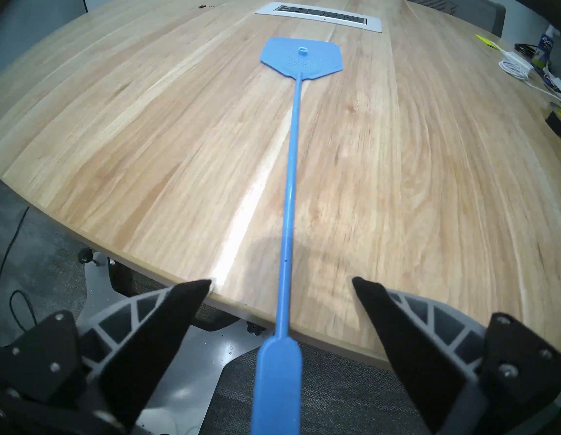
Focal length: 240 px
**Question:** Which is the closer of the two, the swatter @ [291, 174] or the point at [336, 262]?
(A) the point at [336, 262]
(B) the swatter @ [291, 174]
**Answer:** A

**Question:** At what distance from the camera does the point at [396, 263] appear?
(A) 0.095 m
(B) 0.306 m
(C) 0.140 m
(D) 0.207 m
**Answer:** C

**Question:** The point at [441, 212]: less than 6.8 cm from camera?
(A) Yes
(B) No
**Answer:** B

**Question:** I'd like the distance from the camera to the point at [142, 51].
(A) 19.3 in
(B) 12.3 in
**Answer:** B

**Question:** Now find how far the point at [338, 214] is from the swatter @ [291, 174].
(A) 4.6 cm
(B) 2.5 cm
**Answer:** A

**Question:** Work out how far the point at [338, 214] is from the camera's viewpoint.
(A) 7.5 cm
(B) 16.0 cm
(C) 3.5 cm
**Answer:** B

